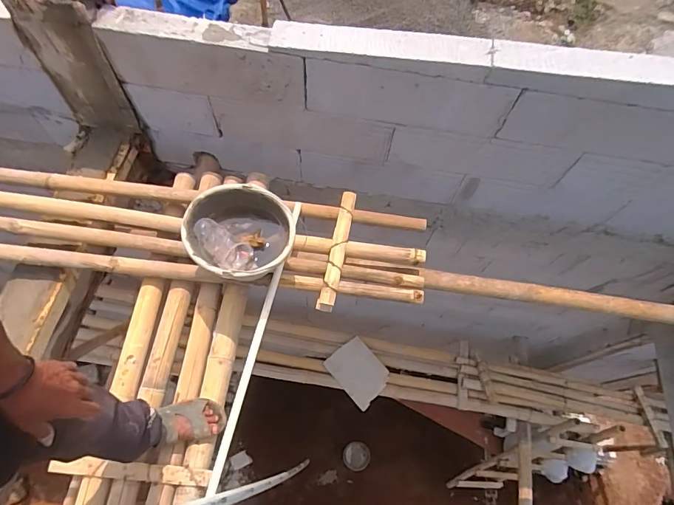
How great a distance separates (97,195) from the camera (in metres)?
1.412

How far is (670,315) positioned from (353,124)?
1.254 metres

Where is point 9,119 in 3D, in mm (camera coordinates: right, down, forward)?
(-1266, -513, 1635)

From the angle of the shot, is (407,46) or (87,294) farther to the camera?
(87,294)

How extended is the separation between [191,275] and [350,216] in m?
0.535

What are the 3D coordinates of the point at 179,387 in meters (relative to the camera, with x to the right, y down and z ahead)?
(-0.456, 0.392, 1.221)

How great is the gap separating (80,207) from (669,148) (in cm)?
182.1

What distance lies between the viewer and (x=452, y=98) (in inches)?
48.39

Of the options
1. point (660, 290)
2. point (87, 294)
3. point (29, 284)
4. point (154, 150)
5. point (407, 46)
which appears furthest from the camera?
point (660, 290)

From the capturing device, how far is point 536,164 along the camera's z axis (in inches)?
56.10

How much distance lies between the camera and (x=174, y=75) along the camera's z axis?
4.339 ft

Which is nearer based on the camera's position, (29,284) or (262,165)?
(29,284)

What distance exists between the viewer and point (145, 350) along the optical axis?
125.9cm

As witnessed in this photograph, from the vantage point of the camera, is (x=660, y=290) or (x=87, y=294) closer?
(x=87, y=294)

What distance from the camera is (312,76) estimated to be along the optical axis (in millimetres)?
1224

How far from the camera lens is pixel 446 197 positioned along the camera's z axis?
170.4 centimetres

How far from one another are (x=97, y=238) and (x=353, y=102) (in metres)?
0.902

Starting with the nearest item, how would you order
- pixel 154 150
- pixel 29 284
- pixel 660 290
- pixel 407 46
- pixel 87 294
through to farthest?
pixel 407 46
pixel 29 284
pixel 87 294
pixel 154 150
pixel 660 290

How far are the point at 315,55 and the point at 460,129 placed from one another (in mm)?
504

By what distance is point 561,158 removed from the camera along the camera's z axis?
138.1cm

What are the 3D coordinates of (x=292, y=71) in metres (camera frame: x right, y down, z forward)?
(-0.129, -0.523, 1.218)

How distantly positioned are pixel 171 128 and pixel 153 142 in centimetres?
13.2

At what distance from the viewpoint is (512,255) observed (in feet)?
6.701
